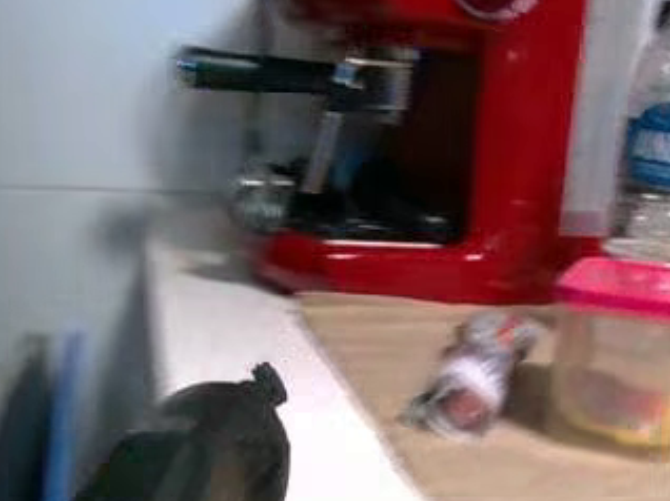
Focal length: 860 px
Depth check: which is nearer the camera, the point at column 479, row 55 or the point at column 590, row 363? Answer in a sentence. Pretty sure it's the point at column 590, row 363.
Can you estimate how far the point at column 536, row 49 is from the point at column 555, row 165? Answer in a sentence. They're about 0.078 metres apart.
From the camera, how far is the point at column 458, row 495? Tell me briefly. 0.294 metres from the camera.
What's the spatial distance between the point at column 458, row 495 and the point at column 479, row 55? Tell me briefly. Somewhere around 0.358 metres.
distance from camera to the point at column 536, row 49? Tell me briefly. Somewhere near 0.568 metres.
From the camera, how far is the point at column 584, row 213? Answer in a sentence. Its depth is about 0.601 metres.
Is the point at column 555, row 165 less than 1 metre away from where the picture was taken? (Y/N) Y
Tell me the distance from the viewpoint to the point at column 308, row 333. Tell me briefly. 0.500 metres, roughly.
